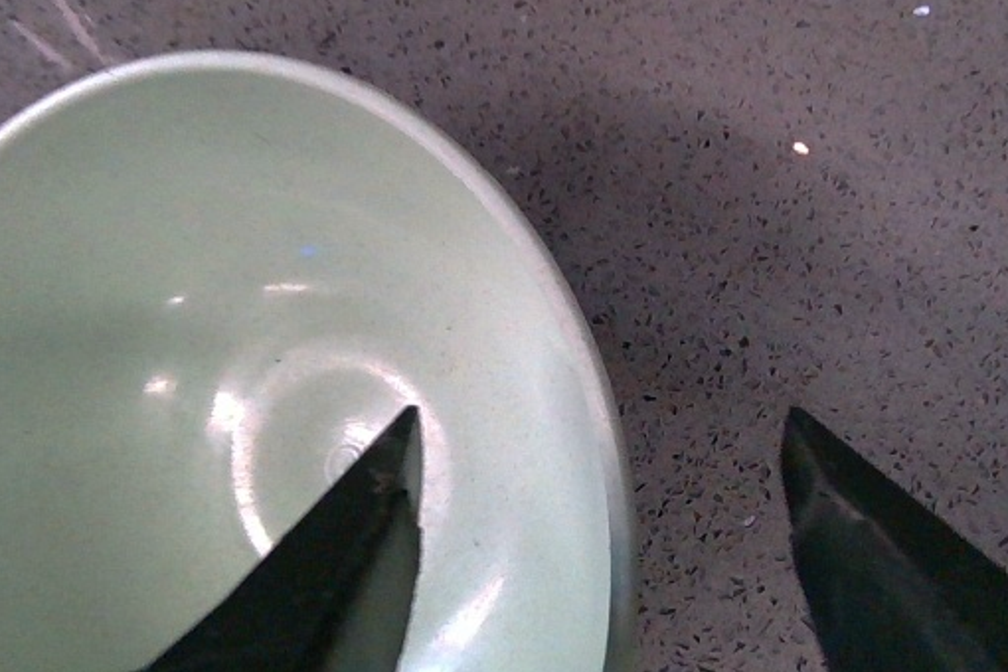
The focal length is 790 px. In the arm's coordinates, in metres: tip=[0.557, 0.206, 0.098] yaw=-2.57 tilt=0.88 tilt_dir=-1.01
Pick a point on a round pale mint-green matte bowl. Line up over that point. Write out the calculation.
Round pale mint-green matte bowl: pixel (190, 279)
Spot straight below the gripper: (584, 426)
Offset right in the image ≈ -0.077 m
Offset up in the image ≈ 0.037 m
Image right, in the arm's axes = (cos(yaw), sin(yaw)) = (cos(-2.57), sin(-2.57)) = (-0.841, -0.541)
Image up, in the arm's axes = (-sin(yaw), cos(yaw)) = (0.541, -0.841)
Move = offset right · image right + offset up · image up = -0.077 · (-0.841, -0.541) + 0.037 · (0.541, -0.841) = (0.085, 0.011) m
Target = tip + move = (0.557, 0.206) + (0.085, 0.011) = (0.642, 0.217) m
Distance to move = √(0.085² + 0.011²) = 0.086 m
Already lined up (within 0.02 m)? 0.086 ≥ 0.02, so no
